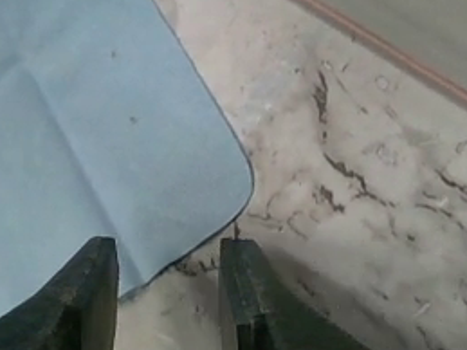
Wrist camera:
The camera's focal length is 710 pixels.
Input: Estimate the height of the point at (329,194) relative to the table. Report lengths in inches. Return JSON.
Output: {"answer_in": 0.0}
